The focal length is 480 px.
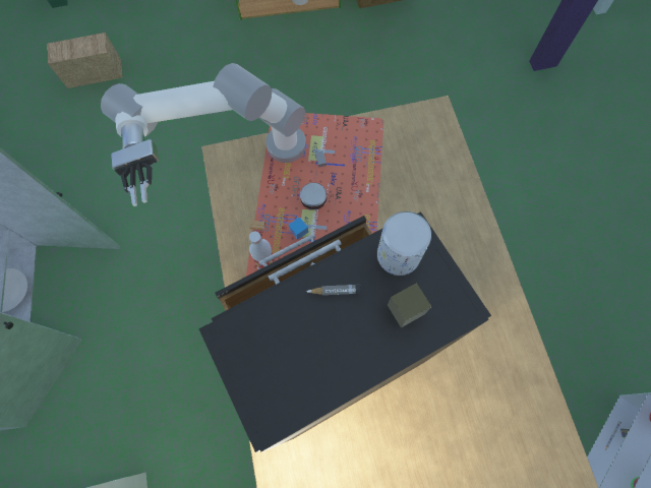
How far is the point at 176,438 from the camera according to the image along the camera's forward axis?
2.119 metres

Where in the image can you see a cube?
(298, 228)

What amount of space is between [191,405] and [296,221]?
1.165m

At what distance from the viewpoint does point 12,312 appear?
7.605ft

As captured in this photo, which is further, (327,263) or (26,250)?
(26,250)

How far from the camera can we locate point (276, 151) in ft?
5.176

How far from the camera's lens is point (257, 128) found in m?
2.662

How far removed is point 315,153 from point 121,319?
1.355 meters

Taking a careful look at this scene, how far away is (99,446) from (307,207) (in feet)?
4.884

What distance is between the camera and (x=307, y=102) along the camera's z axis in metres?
2.716

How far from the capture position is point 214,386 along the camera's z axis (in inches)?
86.31

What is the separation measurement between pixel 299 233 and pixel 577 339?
5.030 ft

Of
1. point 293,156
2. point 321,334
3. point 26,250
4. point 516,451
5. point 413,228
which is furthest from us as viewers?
point 26,250

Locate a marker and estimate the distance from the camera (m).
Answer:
(337, 290), 0.802 m

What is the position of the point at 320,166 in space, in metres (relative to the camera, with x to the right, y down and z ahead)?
(-0.015, -0.256, 1.590)

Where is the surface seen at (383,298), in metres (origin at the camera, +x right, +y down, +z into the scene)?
(0.098, 0.091, 0.811)

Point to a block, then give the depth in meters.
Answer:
(408, 305), 0.748 meters

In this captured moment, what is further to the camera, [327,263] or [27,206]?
[27,206]

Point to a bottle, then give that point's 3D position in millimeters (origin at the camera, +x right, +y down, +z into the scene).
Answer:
[259,249], at (-178, 15, 1313)

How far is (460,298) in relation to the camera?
80.8 cm

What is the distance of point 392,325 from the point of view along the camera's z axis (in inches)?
31.29
